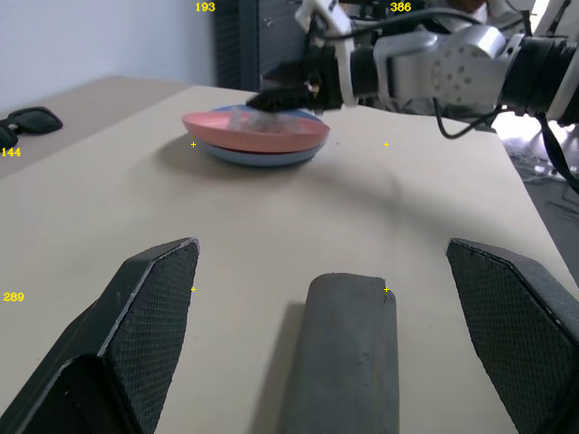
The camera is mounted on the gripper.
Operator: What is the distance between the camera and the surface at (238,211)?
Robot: ~14.6 inches
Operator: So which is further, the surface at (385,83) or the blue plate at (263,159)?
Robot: The blue plate at (263,159)
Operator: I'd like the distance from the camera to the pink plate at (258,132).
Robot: ~17.6 inches
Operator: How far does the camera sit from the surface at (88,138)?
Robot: ~20.0 inches
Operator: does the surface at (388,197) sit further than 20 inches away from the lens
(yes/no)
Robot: No
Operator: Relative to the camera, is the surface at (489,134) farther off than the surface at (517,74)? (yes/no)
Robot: Yes
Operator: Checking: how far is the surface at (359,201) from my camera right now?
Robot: ~15.8 inches
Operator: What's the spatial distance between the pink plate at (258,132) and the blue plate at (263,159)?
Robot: ~1.5 inches
